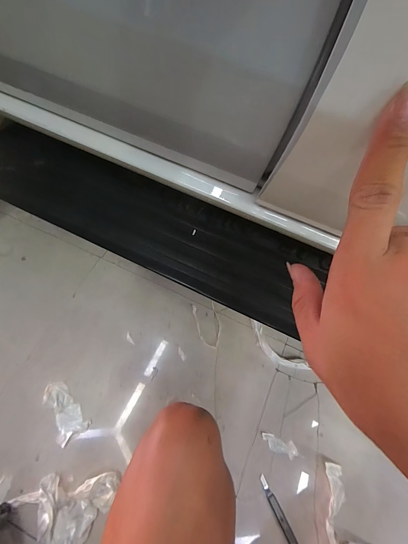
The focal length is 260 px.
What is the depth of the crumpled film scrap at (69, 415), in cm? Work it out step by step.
Edges: (47, 385), (79, 434)
Actual span ≈ 14.3 cm
Span in pixels = sqrt((79 - 47)^2 + (434 - 385)^2) = 59 px
Depth = focal length * actual span / span in pixels = 260 * 14.3 / 59 = 63.0 cm
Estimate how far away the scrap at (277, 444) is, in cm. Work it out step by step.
Edges: (262, 437), (298, 453)
Actual span ≈ 9.6 cm
Span in pixels = sqrt((298 - 262)^2 + (453 - 437)^2) = 39 px
Depth = focal length * actual span / span in pixels = 260 * 9.6 / 39 = 64.0 cm
